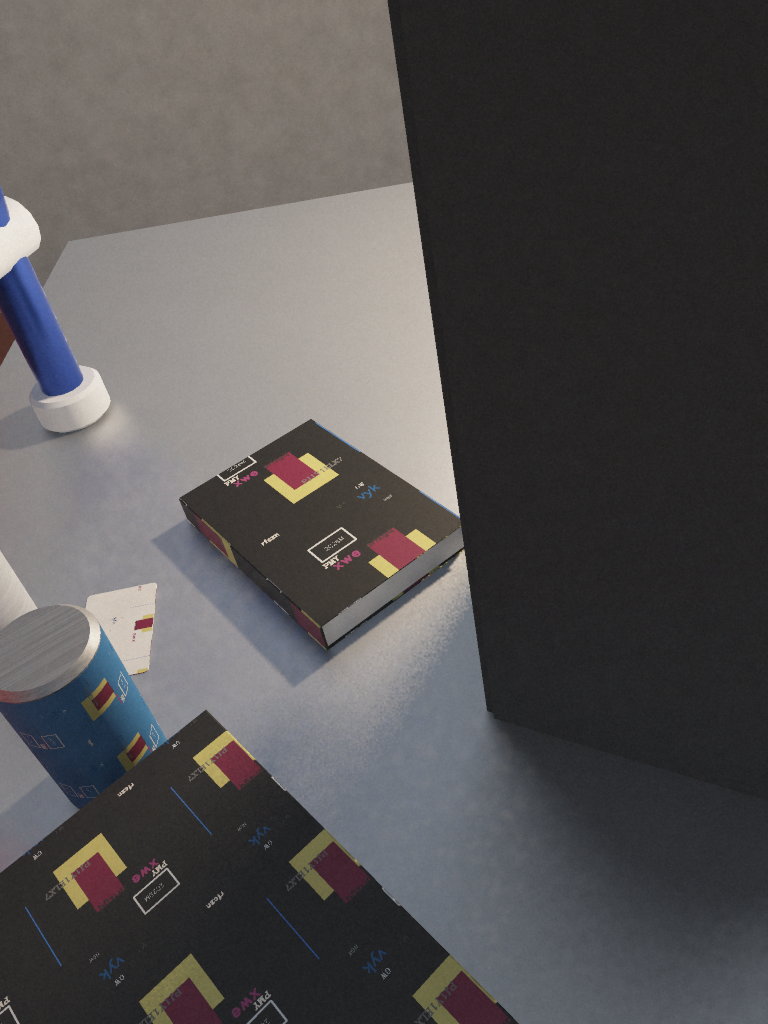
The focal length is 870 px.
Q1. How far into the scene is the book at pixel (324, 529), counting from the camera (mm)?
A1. 642 mm.

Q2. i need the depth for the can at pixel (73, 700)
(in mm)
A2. 455 mm.

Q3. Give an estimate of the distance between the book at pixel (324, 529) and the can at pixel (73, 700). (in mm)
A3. 237 mm.

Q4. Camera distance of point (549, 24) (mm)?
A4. 257 mm.

